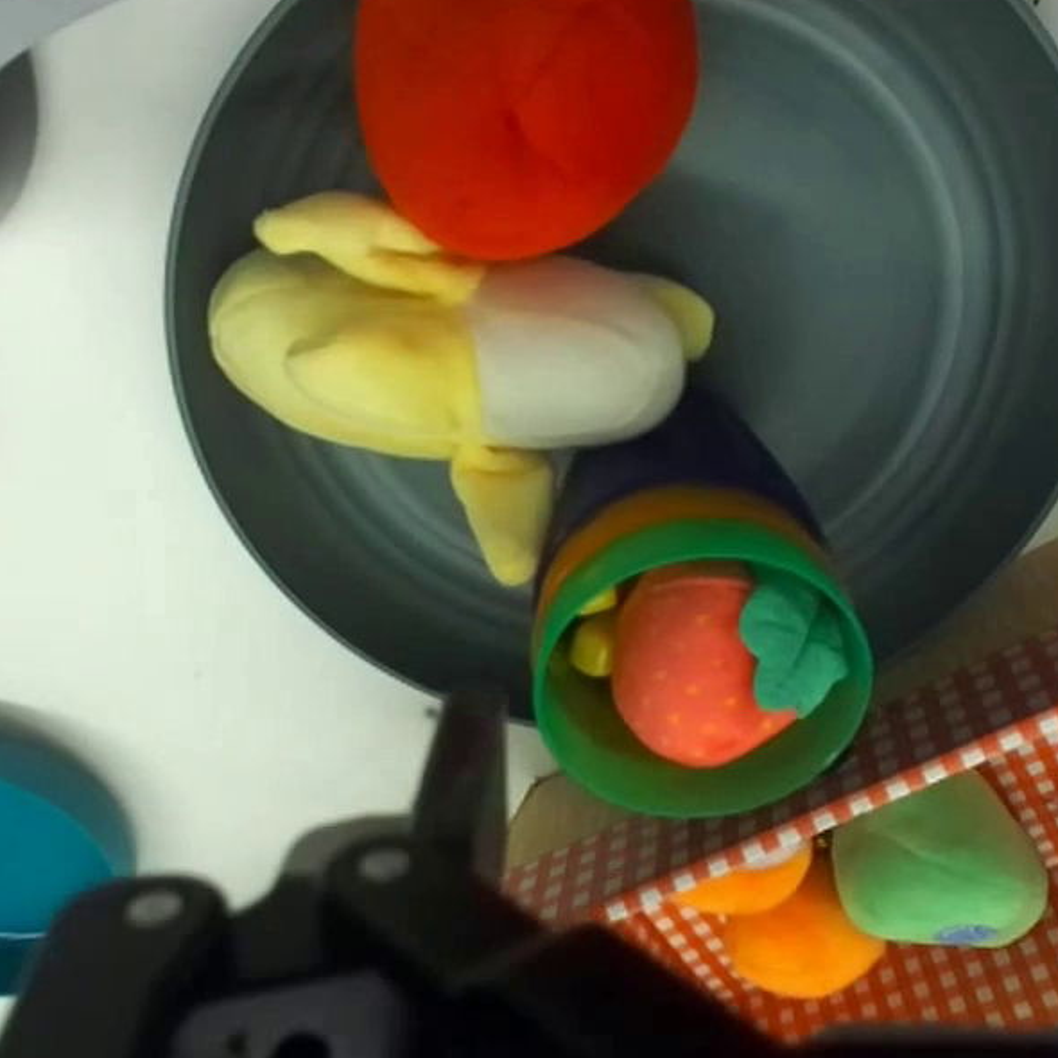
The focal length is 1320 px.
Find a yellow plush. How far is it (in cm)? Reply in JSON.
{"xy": [416, 352], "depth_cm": 31.1}
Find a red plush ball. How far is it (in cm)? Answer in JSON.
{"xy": [528, 29], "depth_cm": 26.5}
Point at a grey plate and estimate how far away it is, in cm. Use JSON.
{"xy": [877, 205], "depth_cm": 35.6}
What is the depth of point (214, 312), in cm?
33.2
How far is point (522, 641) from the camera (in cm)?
41.0
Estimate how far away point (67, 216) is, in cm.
35.7
